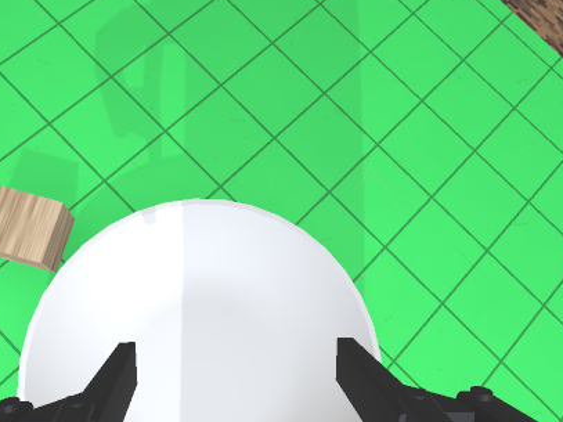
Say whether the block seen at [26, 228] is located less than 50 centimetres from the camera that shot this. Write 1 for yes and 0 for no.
1
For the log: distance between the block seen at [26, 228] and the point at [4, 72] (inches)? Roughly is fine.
4 inches
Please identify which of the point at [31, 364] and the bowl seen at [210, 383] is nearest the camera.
The point at [31, 364]
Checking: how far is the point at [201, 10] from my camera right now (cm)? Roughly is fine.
30 centimetres
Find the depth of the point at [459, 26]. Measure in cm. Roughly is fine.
34 centimetres
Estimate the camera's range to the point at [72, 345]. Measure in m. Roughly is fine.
0.20 metres
